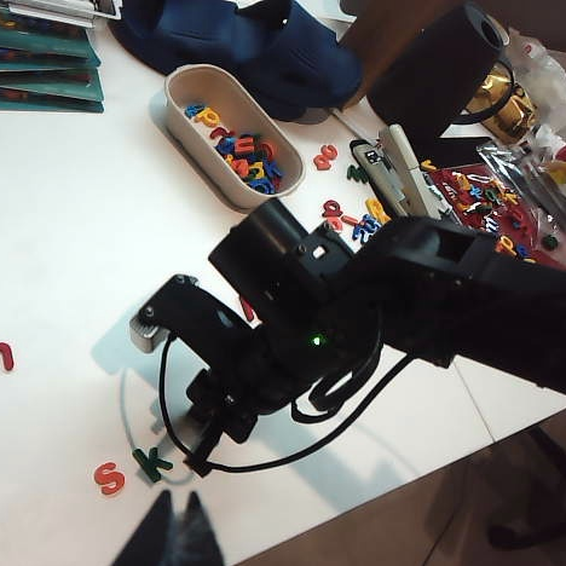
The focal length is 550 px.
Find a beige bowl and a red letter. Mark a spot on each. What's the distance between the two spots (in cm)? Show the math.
Beige bowl: pixel (209, 85), depth ≈ 66.7 cm
Red letter: pixel (109, 480), depth ≈ 43.7 cm
Gap across the image ≈ 40.7 cm
Depth gap = 66.7 - 43.7 = 23.0 cm
Total distance = sqrt(gap across the image^2 + depth gap^2) = sqrt(40.7^2 + 23.0^2) = 46.7 cm
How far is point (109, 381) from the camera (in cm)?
47.7
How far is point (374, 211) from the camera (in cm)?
74.4
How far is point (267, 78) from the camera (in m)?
0.685
